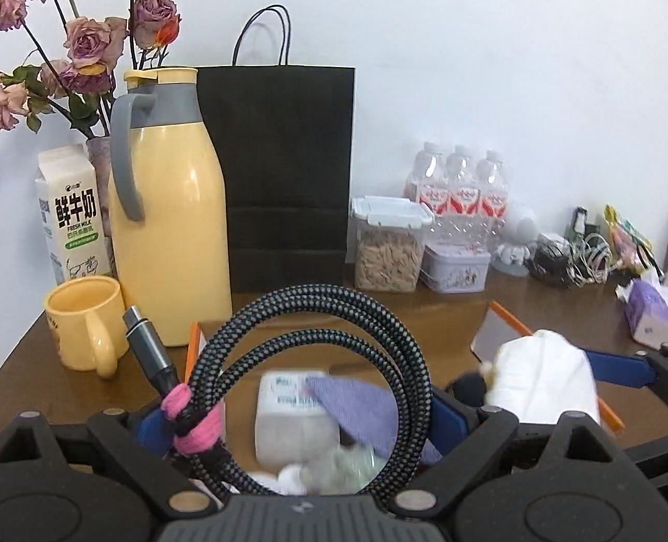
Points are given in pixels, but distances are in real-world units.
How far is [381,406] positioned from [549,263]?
0.57 metres

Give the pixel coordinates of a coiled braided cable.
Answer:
[306,311]

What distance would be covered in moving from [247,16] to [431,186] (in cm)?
41.9

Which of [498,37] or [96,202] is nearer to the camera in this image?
[96,202]

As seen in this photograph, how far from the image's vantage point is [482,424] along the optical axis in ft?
0.30

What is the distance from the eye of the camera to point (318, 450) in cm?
27.3

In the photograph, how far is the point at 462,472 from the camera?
6.6 cm

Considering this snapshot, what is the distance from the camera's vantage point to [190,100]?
369mm

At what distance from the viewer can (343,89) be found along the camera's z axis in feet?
1.56

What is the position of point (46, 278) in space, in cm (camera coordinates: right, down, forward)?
(-56.0, 0.6, 60.4)

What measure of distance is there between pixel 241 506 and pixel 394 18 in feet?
2.27

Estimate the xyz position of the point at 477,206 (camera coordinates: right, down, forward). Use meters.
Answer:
(0.258, -0.117, 0.655)

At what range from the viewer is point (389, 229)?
0.55 m

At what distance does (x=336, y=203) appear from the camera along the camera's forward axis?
543 mm

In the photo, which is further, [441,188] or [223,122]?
[441,188]

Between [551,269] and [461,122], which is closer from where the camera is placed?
[461,122]

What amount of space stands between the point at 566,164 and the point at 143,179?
0.80 meters

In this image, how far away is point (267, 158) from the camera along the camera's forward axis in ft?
1.67
